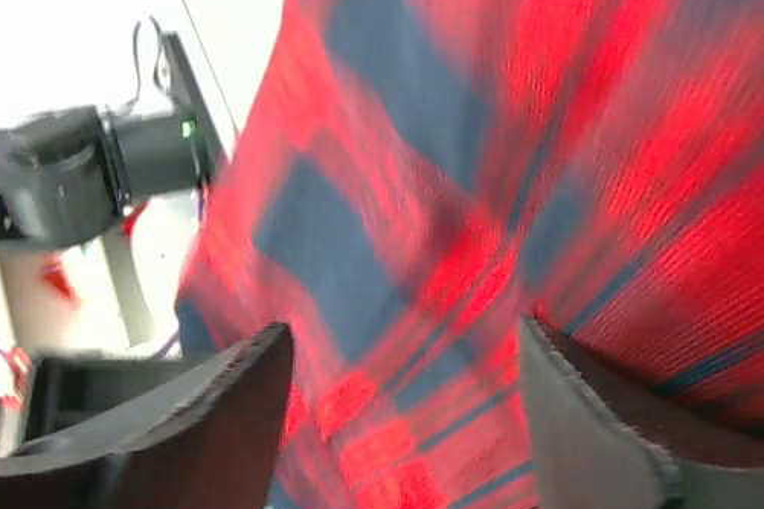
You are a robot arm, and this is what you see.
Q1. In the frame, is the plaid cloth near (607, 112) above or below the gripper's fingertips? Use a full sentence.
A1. In the frame, the plaid cloth near (607, 112) is above the gripper's fingertips.

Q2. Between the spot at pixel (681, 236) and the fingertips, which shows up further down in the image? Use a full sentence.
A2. The fingertips are further down in the image.

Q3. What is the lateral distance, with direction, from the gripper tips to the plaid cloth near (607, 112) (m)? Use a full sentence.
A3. The left/right gap between the gripper fingers and the plaid cloth near (607, 112) measures 0.038 meters right.

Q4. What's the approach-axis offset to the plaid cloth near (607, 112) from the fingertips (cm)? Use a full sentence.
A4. Only counting the approach direction, the plaid cloth near (607, 112) is forward of the fingertip plane by 0.8 centimeters.

